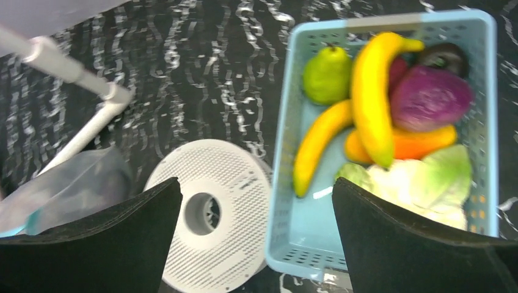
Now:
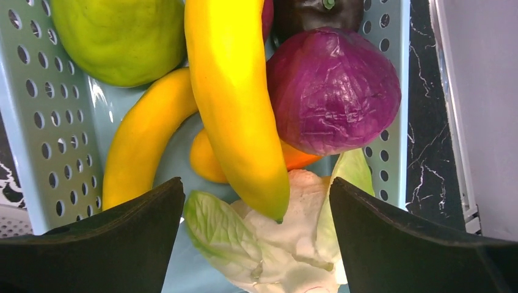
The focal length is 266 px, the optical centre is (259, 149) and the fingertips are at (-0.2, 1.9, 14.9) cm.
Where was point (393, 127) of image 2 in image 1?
[485, 130]
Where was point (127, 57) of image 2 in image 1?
[326, 86]
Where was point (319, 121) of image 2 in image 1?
[410, 104]
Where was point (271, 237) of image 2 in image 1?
[381, 180]
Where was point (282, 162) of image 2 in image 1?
[390, 130]
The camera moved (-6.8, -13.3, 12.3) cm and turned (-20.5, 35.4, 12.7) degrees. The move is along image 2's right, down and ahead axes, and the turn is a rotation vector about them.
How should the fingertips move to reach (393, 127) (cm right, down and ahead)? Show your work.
In image 1: (485, 130)
Lens distortion: small
With the camera's turn undone = (485, 130) rotated by (20.5, -35.4, -12.7) degrees = (274, 16)
Disparity in x = 274 - 393 = -119 px
Pixels from centre = 274 - 259 = 15 px
Depth = (focal length * move right - pixels from centre * move ahead) / disparity = (266 * (-6.8) - 15 * 12.3) / (-119) = (-1808.8 - 184.5) / (-119) = -1993.3 / (-119) = 16.8 cm
Right of the camera = (x - centre x) * depth / focal length = (393 - 259) * 16.8 / 266 = 8.5 cm
Down from the camera = (y - centre y) * depth / focal length = (127 - 149) * 16.8 / 266 = -1.4 cm
From the fingertips = (right, down, depth) - fingertips = (8.5, -1.4, 16.8) - (-0.2, 1.9, 14.9) = (8.7, -3.3, 1.9) cm
Would the fingertips close on that exact spot? no
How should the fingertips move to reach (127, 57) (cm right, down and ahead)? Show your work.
In image 1: (326, 86)
Lens distortion: small
With the camera's turn undone = (326, 86) rotated by (20.5, -35.4, -12.7) degrees = (118, -36)
Disparity in y = -36 - 57 = -93 px
Pixels from centre = -36 - 149 = -185 px
Depth = (focal length * move down - pixels from centre * move ahead) / disparity = (266 * (-13.3) - (-185) * 12.3) / (-93) = (-3537.8 - (-2275.5)) / (-93) = -1262.3 / (-93) = 13.6 cm
Right of the camera = (x - centre x) * depth / focal length = (127 - 259) * 13.6 / 266 = -6.7 cm
Down from the camera = (y - centre y) * depth / focal length = (57 - 149) * 13.6 / 266 = -4.7 cm
From the fingertips = (right, down, depth) - fingertips = (-6.7, -4.7, 13.6) - (-0.2, 1.9, 14.9) = (-6.5, -6.6, -1.3) cm
Would the fingertips close on that exact spot? no
